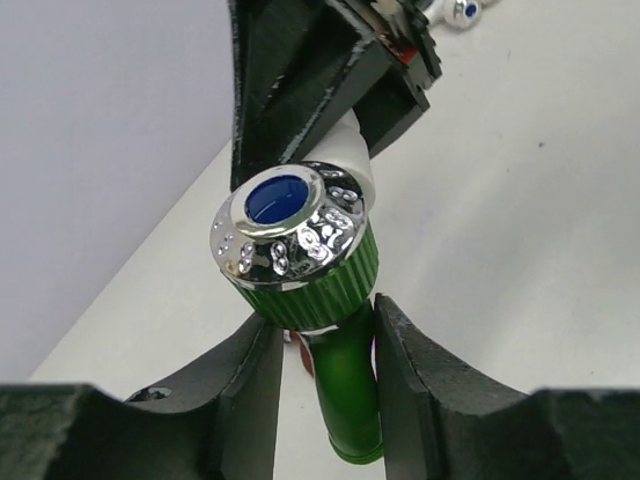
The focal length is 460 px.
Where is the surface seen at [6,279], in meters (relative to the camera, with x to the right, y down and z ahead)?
(-0.403, 0.051, 0.591)

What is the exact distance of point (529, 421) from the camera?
4.1cm

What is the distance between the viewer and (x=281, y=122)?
0.576 ft

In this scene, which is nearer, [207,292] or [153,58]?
[207,292]

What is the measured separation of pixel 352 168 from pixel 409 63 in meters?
0.047

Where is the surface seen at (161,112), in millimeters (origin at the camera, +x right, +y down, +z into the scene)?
(-217, -175, 634)

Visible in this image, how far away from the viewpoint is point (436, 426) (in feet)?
0.209

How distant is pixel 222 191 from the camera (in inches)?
25.00

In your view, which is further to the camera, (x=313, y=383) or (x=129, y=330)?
(x=129, y=330)

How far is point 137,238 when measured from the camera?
676mm

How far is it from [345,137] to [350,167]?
0.015 m

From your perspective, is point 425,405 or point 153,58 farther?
point 153,58

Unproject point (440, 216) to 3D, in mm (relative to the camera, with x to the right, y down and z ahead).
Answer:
(110, -21, 412)

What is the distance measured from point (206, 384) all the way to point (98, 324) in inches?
24.31

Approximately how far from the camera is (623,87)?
38.1cm

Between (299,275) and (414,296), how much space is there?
293 millimetres

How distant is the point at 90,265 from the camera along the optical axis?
648 mm

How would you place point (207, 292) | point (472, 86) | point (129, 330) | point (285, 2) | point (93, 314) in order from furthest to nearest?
point (93, 314)
point (129, 330)
point (207, 292)
point (472, 86)
point (285, 2)

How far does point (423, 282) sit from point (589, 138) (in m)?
0.185

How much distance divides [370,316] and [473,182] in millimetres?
312

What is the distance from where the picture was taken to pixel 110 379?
1.777 ft

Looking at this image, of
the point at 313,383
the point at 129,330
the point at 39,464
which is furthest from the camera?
the point at 129,330

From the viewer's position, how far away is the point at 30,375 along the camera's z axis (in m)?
0.650
